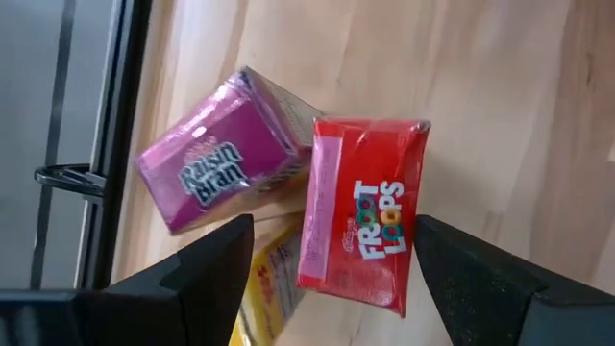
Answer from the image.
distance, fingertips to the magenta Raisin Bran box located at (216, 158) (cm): 6
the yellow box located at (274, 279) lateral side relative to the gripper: left
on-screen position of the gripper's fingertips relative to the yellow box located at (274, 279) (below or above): above
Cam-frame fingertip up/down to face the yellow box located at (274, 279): down
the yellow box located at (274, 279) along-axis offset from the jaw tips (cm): 3
